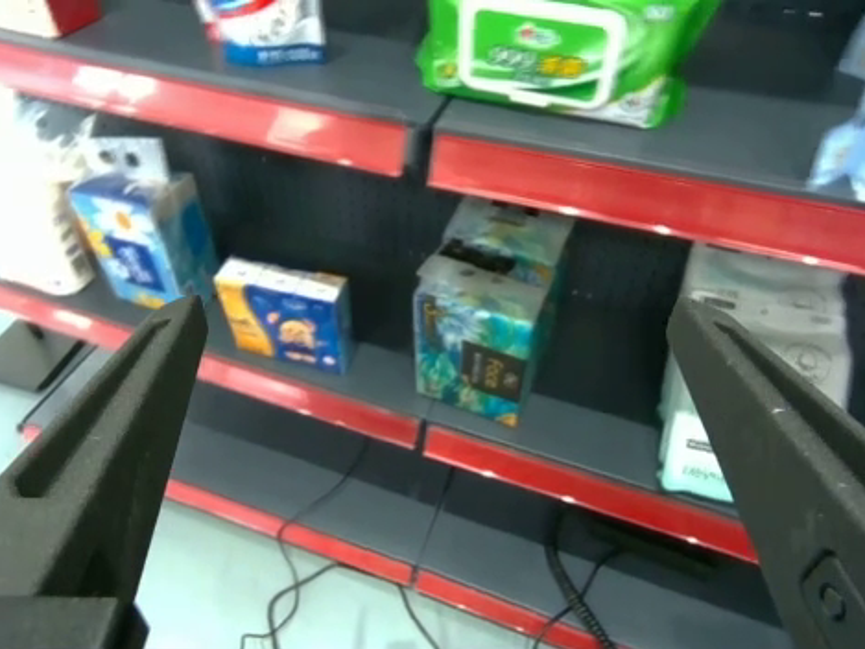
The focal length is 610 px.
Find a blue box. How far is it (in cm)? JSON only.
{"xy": [144, 222], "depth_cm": 72.9}
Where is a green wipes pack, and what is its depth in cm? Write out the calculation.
Pixel: (563, 56)
Opposite edges: (419, 63), (677, 63)
Span in the image = 677 - 419 = 258 px
True span ≈ 19.2 cm
Distance from the camera = focal length · true span / span in the image = 610 · 19.2 / 258 = 45.4 cm
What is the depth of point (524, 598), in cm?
93.4
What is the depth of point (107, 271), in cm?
82.7
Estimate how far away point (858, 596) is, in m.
0.071
